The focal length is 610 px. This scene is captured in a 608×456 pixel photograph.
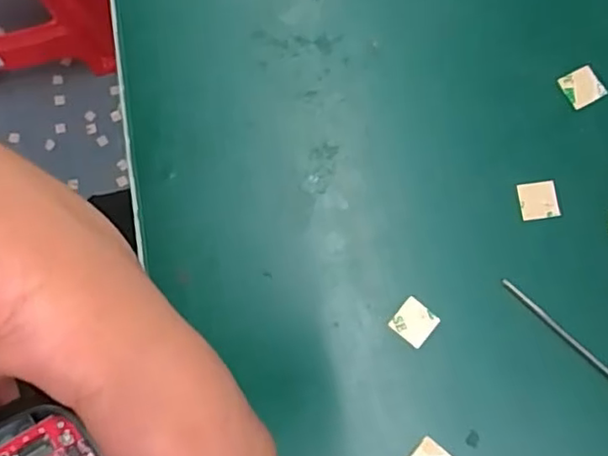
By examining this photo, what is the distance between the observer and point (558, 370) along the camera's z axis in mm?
238

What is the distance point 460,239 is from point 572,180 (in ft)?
0.177

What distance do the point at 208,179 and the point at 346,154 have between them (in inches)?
2.32

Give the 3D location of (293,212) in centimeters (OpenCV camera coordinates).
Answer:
(-0.4, -0.7, 25.3)

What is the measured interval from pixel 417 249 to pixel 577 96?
0.096m

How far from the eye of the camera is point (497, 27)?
266 millimetres

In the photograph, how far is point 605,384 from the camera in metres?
0.237

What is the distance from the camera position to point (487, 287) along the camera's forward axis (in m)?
0.247

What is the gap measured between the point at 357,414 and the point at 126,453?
158mm

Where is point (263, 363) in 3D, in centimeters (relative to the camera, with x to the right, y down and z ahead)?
(-1.6, 5.4, 24.3)

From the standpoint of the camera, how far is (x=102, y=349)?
3.69 inches

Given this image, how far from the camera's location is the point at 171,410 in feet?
0.314

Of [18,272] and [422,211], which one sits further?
[422,211]

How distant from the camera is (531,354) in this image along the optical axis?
24.0cm

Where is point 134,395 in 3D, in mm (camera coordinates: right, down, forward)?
(-26, 26, 95)

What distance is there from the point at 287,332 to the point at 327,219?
0.049 metres

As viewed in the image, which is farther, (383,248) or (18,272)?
(383,248)

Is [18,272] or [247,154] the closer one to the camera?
[18,272]

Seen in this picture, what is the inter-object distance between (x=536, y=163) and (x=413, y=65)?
6.7 cm

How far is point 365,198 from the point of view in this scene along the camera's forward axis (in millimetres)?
255

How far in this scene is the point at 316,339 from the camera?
244mm
